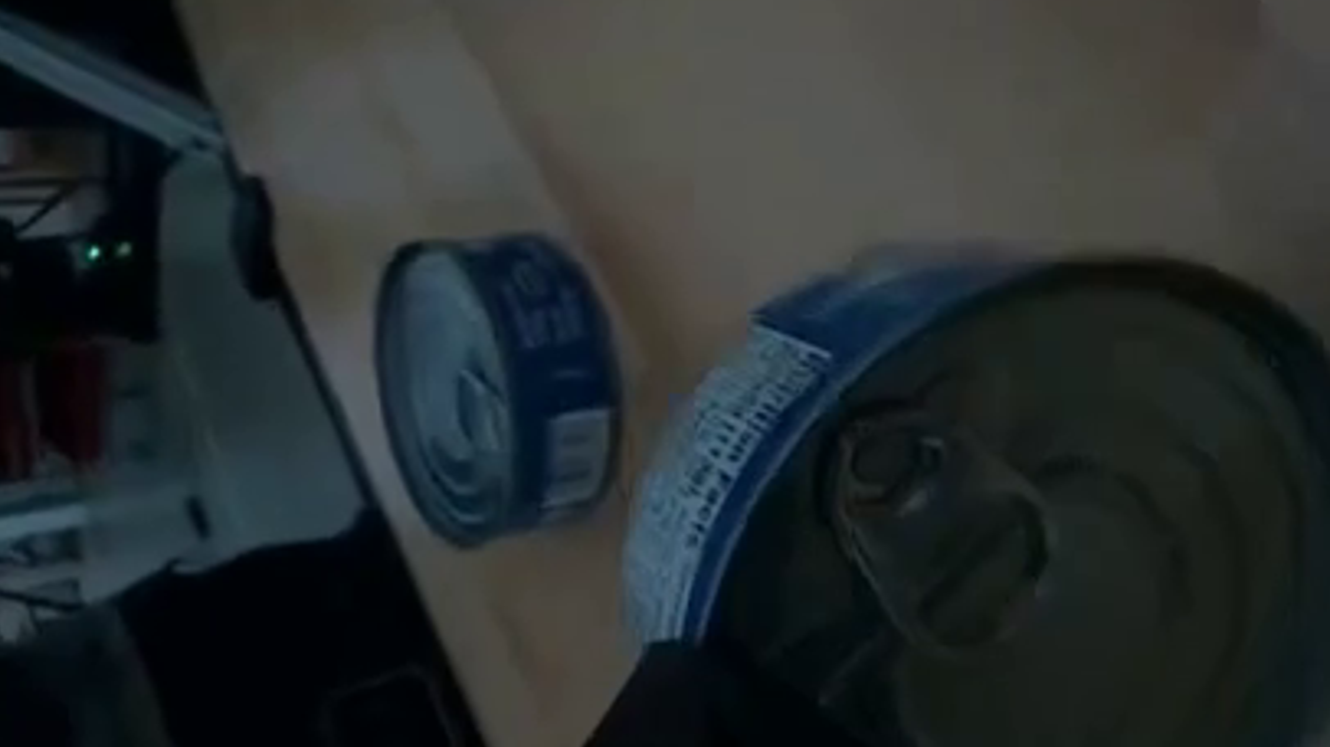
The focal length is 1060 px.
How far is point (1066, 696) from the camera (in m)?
0.122
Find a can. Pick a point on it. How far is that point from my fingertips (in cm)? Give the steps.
Where the fingertips would meet: pixel (695, 672), depth ~ 10.9 cm
Can: pixel (499, 368), depth ~ 26.2 cm
Forward = object depth - fingertip depth = 26.2 - 10.9 = 15.3 cm
Right of the fingertips ~ -3.4 cm
Down from the fingertips ~ -4.9 cm
Straight-line distance = sqrt(forward**2 + right**2 + down**2) = sqrt(15.3**2 + (-3.4)**2 + (-4.9)**2) = 16.4 cm
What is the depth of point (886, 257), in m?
0.196
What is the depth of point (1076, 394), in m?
0.118
